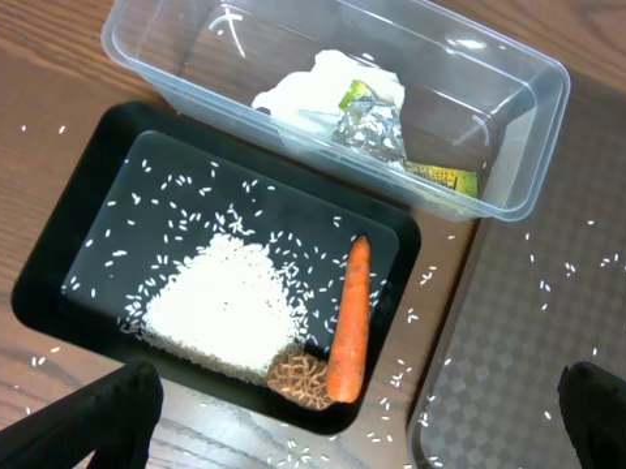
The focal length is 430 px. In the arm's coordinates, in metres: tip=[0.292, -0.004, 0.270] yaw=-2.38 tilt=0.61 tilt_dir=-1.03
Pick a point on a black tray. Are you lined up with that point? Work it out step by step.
Black tray: pixel (142, 134)
Where the gripper would land if lowered vertically: (314, 316)
Offset right in the picture: about -0.150 m
Offset up in the picture: about 0.154 m
Picture right, in the arm's axes = (cos(yaw), sin(yaw)) = (cos(-2.38), sin(-2.38)) = (-0.724, -0.690)
Picture up, in the arm's axes = (-sin(yaw), cos(yaw)) = (0.690, -0.724)
Move = offset right * picture right + offset up * picture up = -0.150 * (-0.724, -0.690) + 0.154 * (0.690, -0.724) = (0.215, -0.008) m
Goal = tip + move = (0.292, -0.004) + (0.215, -0.008) = (0.507, -0.012) m
Distance to move = sqrt(0.215^2 + (-0.008)^2) = 0.215 m
Lined up (within 0.02 m)? 0.215 >= 0.02, so no
